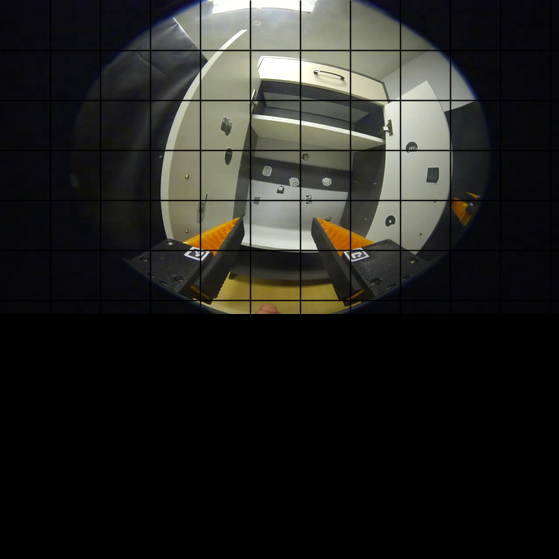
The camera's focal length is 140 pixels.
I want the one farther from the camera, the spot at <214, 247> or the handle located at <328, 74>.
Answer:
The handle located at <328, 74> is further away.
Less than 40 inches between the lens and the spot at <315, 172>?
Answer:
yes
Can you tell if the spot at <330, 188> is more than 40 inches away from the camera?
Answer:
no
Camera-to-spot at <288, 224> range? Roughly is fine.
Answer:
23 inches.
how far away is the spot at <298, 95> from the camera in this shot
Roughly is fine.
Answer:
It's roughly 19 inches from the lens.
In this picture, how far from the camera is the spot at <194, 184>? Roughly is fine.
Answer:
7 inches, roughly.
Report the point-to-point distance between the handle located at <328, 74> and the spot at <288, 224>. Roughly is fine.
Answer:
approx 28 inches
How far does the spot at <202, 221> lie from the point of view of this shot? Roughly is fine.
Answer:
I'd estimate 8 inches.
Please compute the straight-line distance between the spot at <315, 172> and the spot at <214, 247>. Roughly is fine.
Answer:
Close to 23 inches.
